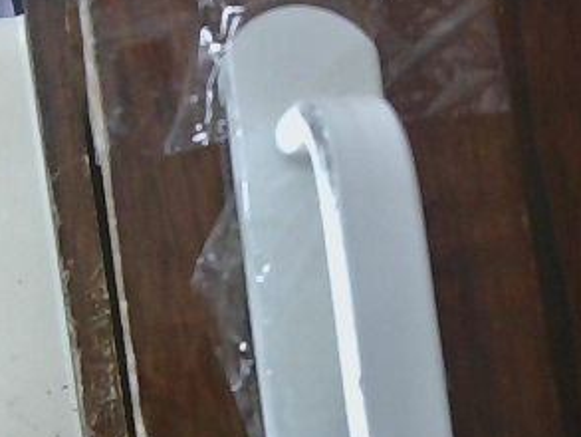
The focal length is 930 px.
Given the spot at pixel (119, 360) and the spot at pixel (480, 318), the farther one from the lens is the spot at pixel (119, 360).
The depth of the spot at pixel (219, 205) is 0.166m.
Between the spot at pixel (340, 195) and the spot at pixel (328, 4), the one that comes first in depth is the spot at pixel (340, 195).
